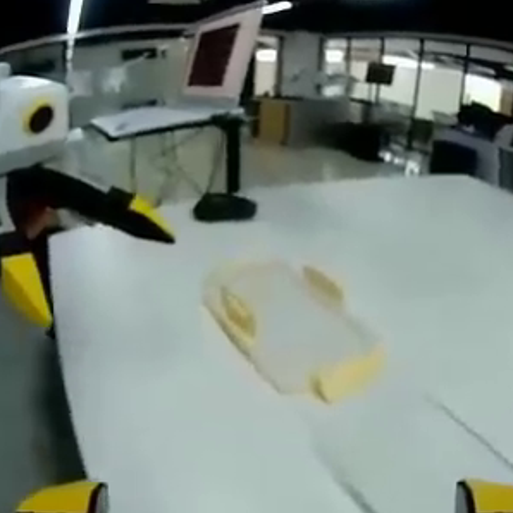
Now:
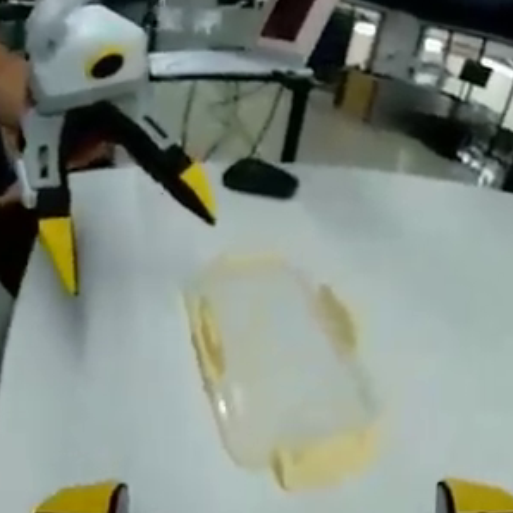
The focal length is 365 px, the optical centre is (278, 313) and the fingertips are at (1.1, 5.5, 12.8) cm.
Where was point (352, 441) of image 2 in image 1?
[362, 360]
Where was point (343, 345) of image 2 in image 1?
[333, 301]
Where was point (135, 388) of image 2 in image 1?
[185, 363]
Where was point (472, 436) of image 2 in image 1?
[453, 348]
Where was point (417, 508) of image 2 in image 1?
[427, 399]
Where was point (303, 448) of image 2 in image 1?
[330, 372]
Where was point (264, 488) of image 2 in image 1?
[308, 403]
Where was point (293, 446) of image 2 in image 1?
[324, 373]
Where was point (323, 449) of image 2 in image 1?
[343, 370]
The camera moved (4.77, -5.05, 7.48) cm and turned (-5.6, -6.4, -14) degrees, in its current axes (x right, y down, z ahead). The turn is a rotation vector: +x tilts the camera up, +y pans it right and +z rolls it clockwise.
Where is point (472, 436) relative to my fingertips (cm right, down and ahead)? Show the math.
Match in image 1: (453, 348)
Lens distortion: too large to triangulate
Depth by eye ~ 23.6 cm
Right of the camera ~ 14.6 cm
Down from the camera ~ 9.3 cm
From the fingertips = (right, down, depth) - fingertips = (14.6, 9.3, 23.6) - (1.1, 5.5, 12.8) = (13.5, 3.8, 10.8) cm
If I closed now, would that point be between the fingertips? no
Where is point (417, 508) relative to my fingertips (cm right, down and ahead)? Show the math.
Match in image 1: (427, 399)
Lens distortion: too large to triangulate
Depth by eye ~ 19.1 cm
Right of the camera ~ 8.6 cm
Down from the camera ~ 12.1 cm
From the fingertips = (right, down, depth) - fingertips = (8.6, 12.1, 19.1) - (1.1, 5.5, 12.8) = (7.5, 6.6, 6.3) cm
If I closed now, would that point be between the fingertips? no
